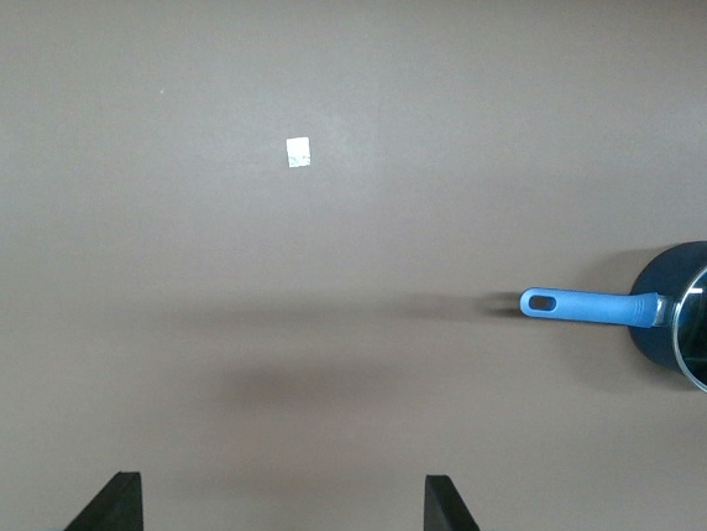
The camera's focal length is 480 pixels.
### Was the camera aimed too far right to have the handle @ (582, 305) centred?
No.

### Measured horizontally, which is nearer the left border of the photo: the small white tag @ (299, 151) or the handle @ (582, 305)?
The small white tag.

